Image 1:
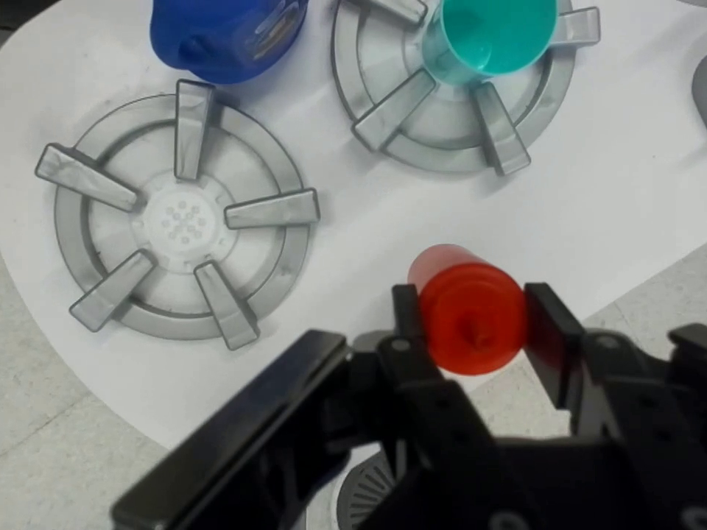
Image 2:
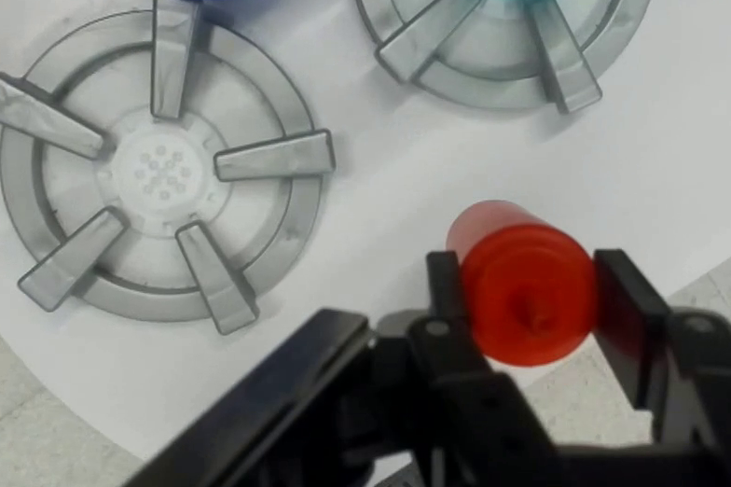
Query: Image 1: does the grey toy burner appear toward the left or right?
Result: left
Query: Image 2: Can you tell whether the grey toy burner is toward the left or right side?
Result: left
